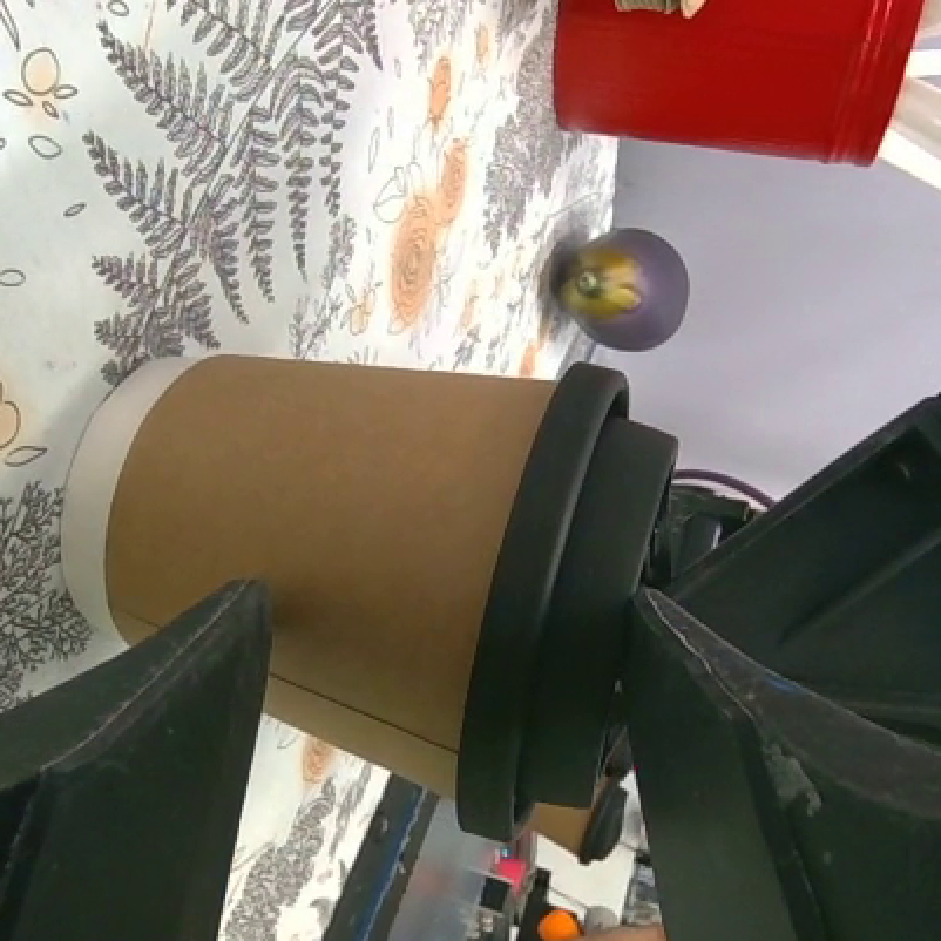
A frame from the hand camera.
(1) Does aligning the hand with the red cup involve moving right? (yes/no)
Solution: yes
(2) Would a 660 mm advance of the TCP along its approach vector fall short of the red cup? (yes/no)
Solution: no
